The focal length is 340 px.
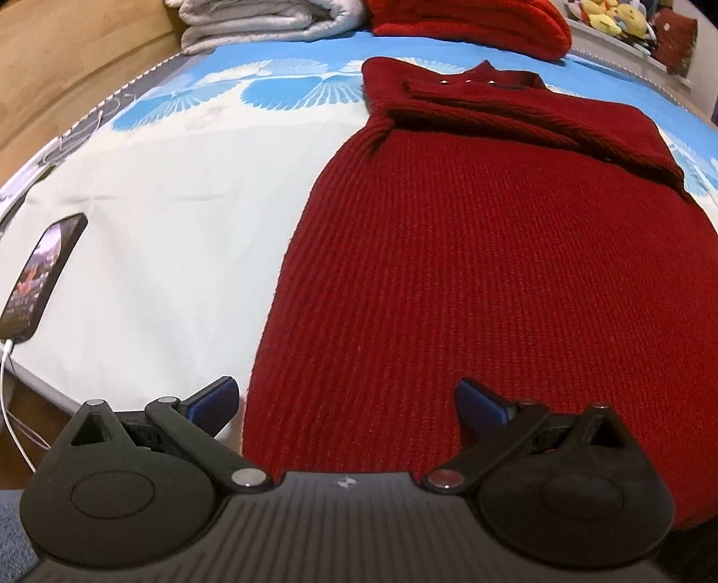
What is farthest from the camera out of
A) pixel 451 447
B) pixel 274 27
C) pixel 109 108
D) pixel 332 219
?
pixel 274 27

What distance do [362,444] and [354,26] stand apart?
912 mm

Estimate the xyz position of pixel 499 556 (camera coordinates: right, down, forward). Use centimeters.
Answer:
(2.4, 4.1, 3.7)

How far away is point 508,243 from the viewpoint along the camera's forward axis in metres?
0.196

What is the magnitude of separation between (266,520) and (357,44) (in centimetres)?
81.4

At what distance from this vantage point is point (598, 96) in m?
0.464

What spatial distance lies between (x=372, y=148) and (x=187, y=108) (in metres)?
0.353

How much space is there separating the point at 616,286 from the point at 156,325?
304 millimetres

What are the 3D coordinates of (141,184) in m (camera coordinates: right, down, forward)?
(-0.224, -0.124, 0.293)

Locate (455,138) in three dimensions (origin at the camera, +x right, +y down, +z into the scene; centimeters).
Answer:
(10.0, -15.4, 28.0)

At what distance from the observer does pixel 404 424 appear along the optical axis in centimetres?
13.6

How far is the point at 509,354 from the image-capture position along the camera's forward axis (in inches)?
6.00

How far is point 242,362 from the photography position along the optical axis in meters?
0.174

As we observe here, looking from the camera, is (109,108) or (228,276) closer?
(228,276)

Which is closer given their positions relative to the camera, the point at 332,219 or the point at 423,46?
the point at 332,219

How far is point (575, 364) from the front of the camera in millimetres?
144

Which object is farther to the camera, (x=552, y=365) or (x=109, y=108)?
(x=109, y=108)

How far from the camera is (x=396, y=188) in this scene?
0.231 metres

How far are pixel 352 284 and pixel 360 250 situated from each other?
0.026 m

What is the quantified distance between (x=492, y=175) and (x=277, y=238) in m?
0.177

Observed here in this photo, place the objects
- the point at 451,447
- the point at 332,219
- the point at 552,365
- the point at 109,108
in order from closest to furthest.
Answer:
1. the point at 451,447
2. the point at 552,365
3. the point at 332,219
4. the point at 109,108

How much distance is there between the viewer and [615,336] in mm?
149

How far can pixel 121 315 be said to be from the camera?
0.646 feet
